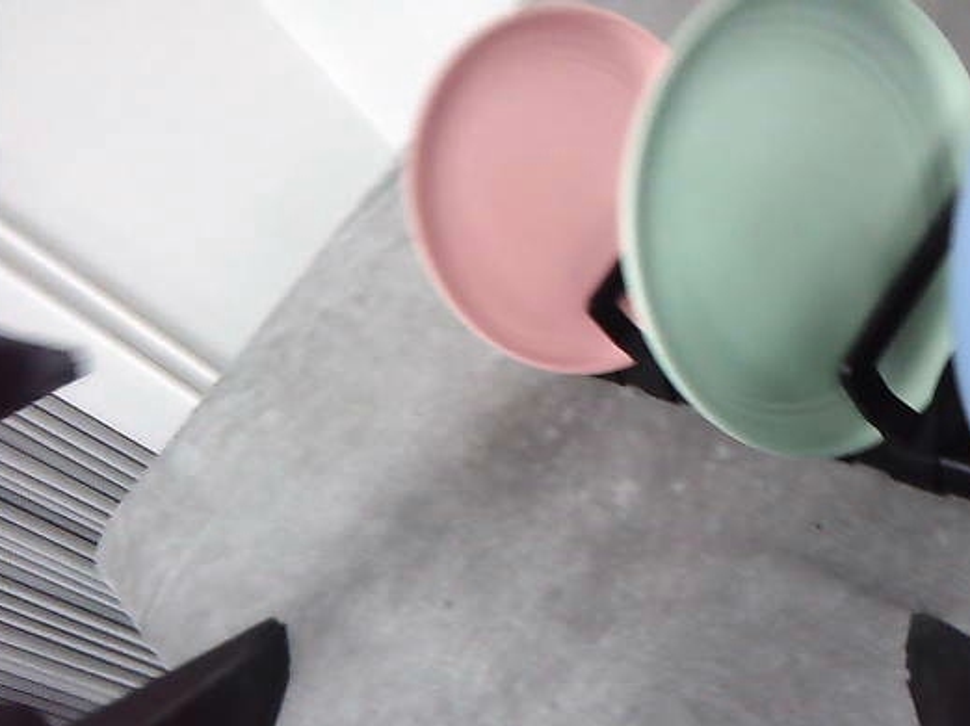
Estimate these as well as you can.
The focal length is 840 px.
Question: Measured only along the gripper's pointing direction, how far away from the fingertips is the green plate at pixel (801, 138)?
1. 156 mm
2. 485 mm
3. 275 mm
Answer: 3

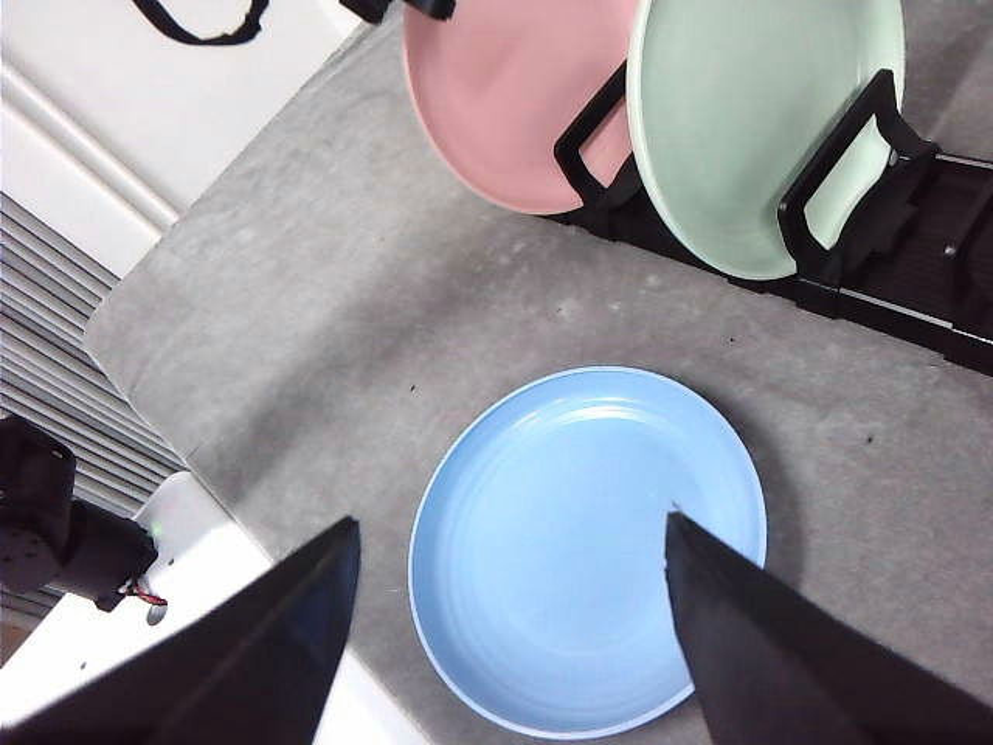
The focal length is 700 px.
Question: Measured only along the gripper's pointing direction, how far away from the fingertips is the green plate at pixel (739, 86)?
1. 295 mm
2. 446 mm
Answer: 1

